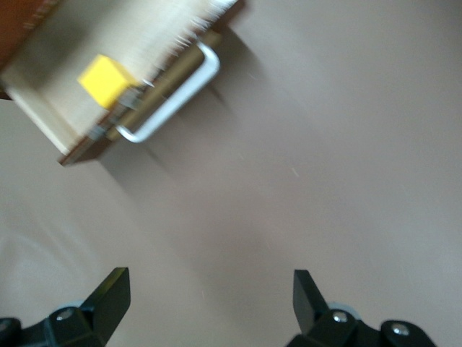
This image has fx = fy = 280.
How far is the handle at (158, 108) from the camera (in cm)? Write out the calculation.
Real size: about 17.0 cm
Endpoints: (128, 140), (214, 51)
Size in pixels = sqrt((214 - 128)^2 + (140 - 51)^2) = 124 px
Distance from the camera = focal length * real size / size in pixels = 280 * 17.0 / 124 = 38.4 cm
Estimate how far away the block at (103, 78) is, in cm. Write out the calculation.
Real size: about 5.5 cm
Endpoints: (90, 64), (119, 95)
Size in pixels = sqrt((119 - 90)^2 + (95 - 64)^2) = 42 px
Distance from the camera = focal length * real size / size in pixels = 280 * 5.5 / 42 = 36.7 cm
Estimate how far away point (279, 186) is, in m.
0.519
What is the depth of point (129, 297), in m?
0.154
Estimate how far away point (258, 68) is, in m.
0.497
